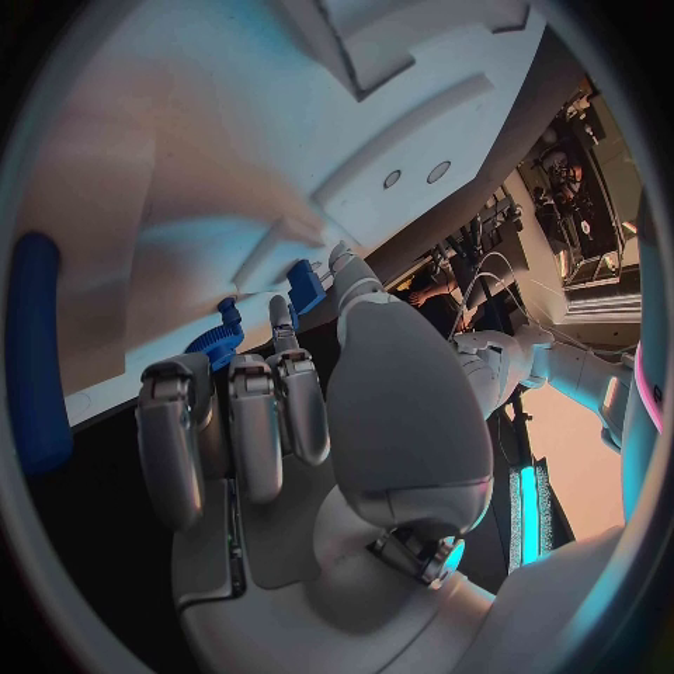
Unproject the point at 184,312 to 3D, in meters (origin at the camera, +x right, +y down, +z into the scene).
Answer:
(-0.095, -0.013, 0.100)

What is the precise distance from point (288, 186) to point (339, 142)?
0.089 feet

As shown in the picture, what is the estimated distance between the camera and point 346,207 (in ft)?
0.322

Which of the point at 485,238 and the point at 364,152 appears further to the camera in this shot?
the point at 485,238

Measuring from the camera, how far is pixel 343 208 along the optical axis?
9.8 cm

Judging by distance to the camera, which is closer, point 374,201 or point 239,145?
point 239,145

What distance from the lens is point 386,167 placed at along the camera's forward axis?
82 millimetres

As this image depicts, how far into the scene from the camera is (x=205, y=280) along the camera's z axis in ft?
0.300

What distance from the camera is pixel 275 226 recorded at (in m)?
0.091

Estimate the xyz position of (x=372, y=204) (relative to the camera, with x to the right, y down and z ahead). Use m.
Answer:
(0.027, -0.070, 0.111)

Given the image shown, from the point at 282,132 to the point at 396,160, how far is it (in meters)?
0.062

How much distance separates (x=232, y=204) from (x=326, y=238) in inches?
2.97

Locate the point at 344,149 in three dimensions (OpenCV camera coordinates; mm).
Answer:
(6, -68, 69)

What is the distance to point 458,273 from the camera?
42.26 inches

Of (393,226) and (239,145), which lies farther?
(393,226)

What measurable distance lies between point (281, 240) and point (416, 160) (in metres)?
0.087

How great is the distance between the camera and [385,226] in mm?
161

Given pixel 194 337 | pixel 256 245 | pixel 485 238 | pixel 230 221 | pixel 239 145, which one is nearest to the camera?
pixel 239 145

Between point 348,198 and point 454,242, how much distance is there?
707mm

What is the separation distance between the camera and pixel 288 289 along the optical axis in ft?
0.521

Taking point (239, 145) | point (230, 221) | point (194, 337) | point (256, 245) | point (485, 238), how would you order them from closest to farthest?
point (239, 145), point (230, 221), point (256, 245), point (194, 337), point (485, 238)

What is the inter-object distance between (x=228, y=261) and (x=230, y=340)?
0.285 ft

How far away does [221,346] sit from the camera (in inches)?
6.22
